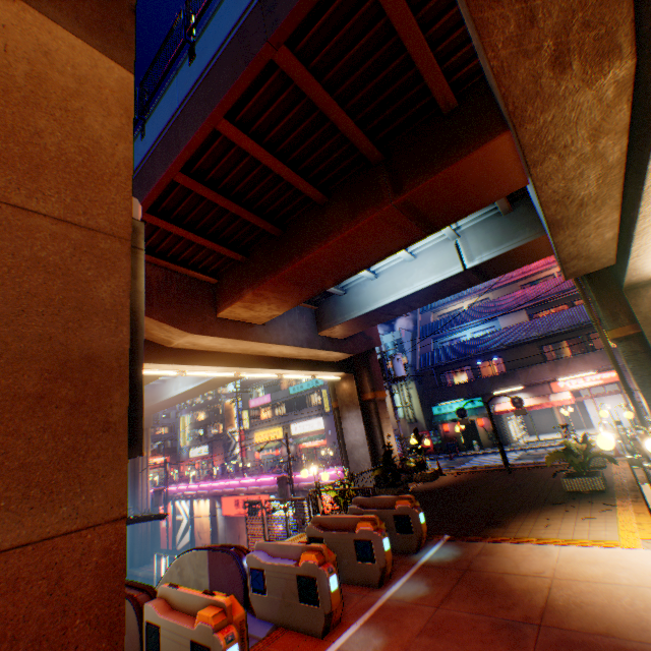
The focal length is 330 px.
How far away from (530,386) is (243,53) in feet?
90.1

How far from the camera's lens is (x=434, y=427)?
33.2 m

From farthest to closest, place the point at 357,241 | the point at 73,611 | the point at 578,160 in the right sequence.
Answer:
the point at 357,241 → the point at 578,160 → the point at 73,611

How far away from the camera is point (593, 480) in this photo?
32.3 ft

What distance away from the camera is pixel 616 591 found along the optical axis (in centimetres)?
499

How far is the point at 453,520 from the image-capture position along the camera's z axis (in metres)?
9.70

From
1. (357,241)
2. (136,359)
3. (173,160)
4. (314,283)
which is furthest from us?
(314,283)

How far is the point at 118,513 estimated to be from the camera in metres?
1.52

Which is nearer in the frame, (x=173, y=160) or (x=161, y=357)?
(x=173, y=160)

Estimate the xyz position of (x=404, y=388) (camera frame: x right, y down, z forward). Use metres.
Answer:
(8.12, 6.44, 33.53)

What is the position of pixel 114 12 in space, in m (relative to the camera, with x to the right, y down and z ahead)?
(-1.65, -2.45, 2.54)

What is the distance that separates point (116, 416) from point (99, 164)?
155 cm

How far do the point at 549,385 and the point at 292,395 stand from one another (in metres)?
27.2

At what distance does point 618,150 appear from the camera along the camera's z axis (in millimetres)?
5750

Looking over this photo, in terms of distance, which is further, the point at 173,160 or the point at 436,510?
the point at 436,510

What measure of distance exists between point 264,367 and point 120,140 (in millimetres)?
12532

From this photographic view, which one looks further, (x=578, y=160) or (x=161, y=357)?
(x=161, y=357)

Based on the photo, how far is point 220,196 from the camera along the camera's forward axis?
820 centimetres

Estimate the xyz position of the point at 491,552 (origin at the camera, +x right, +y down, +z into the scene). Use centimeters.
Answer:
(362, 495, 709)

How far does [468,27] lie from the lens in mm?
4848

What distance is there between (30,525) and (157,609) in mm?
5137

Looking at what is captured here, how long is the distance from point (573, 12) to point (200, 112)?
6121 mm

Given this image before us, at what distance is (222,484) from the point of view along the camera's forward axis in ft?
101
